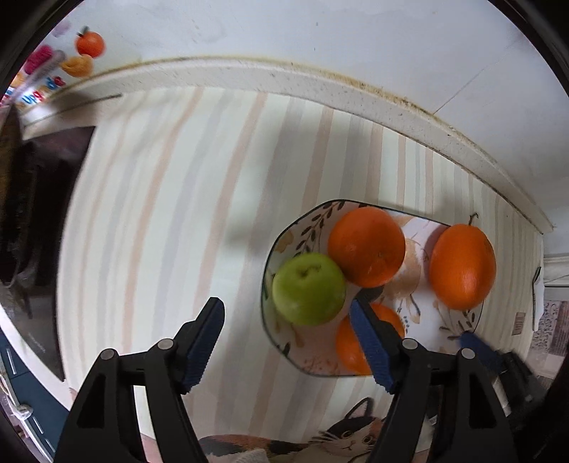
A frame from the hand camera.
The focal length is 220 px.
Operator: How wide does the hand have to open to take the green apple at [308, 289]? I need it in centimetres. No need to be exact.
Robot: 5 centimetres
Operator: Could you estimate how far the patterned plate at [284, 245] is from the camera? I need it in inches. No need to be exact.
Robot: 7 inches
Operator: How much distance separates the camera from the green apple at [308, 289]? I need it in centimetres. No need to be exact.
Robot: 14 centimetres
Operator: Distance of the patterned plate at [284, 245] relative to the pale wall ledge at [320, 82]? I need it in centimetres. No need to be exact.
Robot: 18 centimetres
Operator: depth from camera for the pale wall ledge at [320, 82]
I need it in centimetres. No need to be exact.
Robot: 19 centimetres
